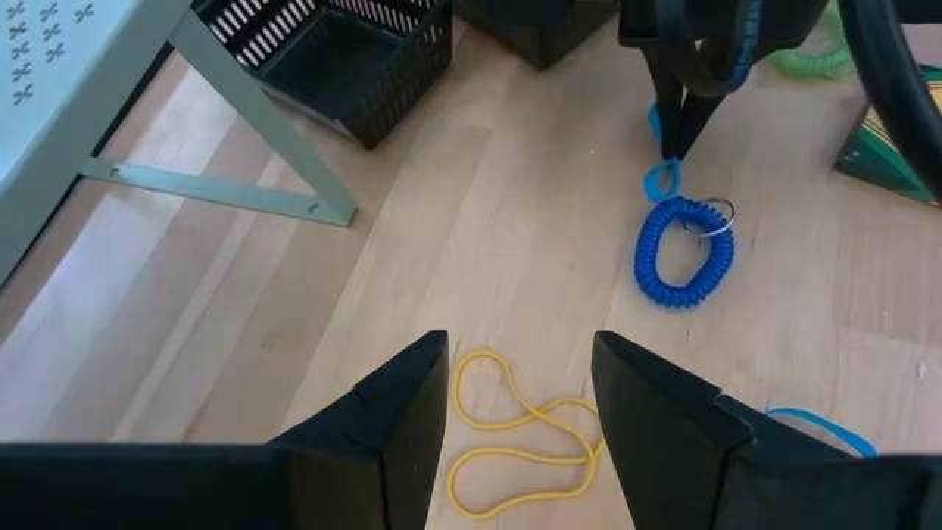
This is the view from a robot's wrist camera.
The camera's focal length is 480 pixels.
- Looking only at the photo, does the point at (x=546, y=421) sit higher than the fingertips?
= no
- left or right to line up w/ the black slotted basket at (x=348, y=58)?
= left
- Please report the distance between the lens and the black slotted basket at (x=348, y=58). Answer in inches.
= 13.3
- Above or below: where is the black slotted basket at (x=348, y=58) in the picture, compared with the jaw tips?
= above
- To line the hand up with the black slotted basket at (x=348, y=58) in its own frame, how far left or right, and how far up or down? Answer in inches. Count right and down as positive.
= [-4.0, -3.2]
